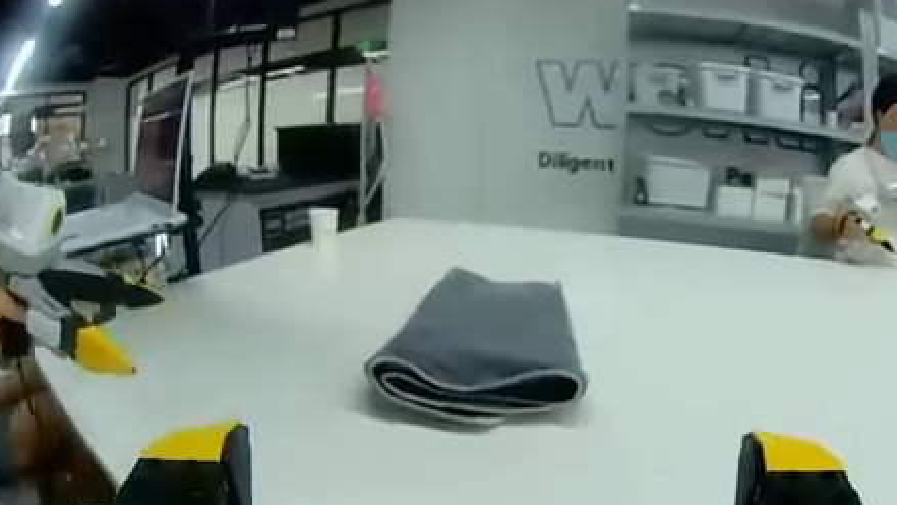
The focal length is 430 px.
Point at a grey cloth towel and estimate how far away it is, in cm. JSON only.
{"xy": [483, 353], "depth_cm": 42.3}
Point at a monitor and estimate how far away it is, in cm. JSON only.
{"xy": [161, 129], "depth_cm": 61.9}
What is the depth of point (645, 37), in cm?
246.5
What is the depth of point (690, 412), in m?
0.37
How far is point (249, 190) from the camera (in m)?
2.25
